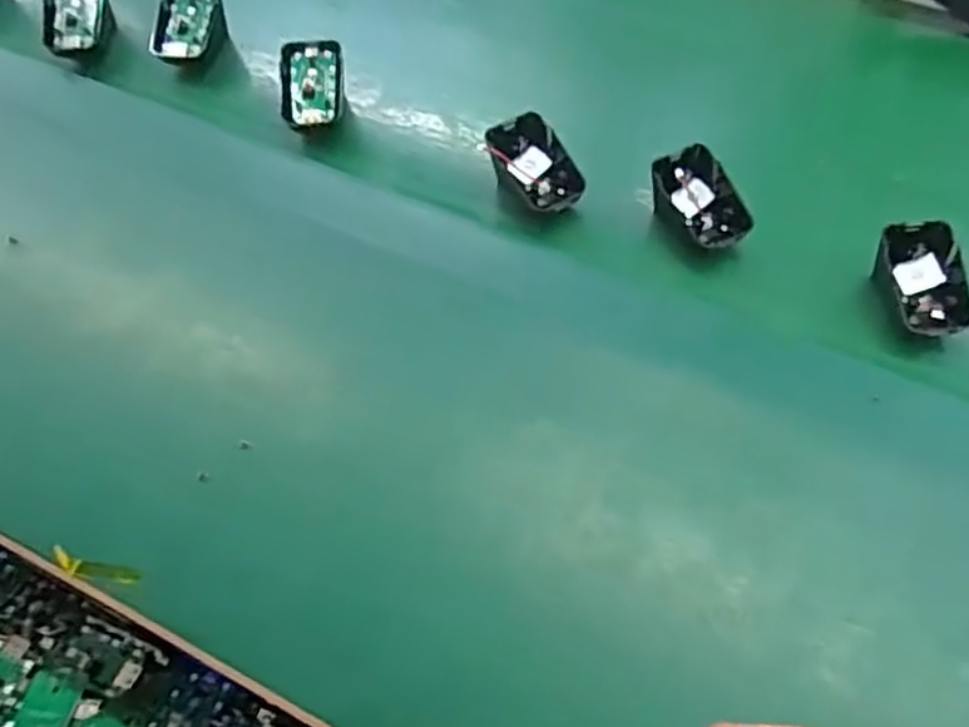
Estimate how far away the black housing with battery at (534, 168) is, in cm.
52.0
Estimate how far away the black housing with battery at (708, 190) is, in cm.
50.5
